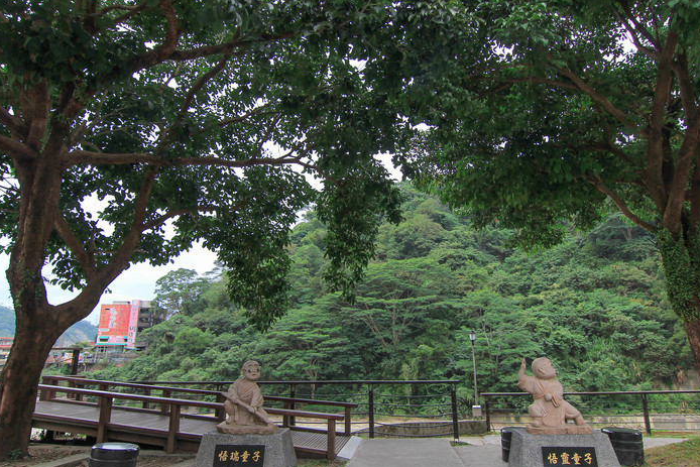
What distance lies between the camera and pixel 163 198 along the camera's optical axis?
9.07m

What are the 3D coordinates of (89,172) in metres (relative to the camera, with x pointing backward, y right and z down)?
(-8.92, -5.11, -1.18)

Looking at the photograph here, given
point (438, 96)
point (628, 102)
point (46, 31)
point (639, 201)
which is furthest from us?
point (639, 201)

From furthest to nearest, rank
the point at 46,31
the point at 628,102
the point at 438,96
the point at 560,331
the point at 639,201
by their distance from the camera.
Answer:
the point at 560,331 > the point at 639,201 > the point at 628,102 > the point at 438,96 > the point at 46,31

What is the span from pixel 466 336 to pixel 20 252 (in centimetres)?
2355

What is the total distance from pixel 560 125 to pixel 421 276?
67.1 ft

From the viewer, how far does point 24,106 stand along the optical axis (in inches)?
264

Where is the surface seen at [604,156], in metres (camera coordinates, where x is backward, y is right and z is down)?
(-8.37, 4.80, -1.44)

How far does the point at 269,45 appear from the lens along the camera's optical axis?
5844mm

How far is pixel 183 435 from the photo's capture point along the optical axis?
6.92 meters

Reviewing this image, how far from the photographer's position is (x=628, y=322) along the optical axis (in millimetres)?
25702

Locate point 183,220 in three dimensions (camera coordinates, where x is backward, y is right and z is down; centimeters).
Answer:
(-941, -347, -27)

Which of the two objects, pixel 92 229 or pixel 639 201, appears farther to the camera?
pixel 639 201

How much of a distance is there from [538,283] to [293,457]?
2831cm

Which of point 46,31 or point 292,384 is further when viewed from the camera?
point 292,384

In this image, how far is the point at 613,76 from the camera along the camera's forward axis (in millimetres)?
7453

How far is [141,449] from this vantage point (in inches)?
284

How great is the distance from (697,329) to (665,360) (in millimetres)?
22394

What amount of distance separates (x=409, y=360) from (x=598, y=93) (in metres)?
21.6

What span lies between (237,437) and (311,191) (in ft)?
17.7

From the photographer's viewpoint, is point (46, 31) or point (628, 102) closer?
point (46, 31)

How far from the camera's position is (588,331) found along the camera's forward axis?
2702cm

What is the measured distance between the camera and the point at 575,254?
1286 inches
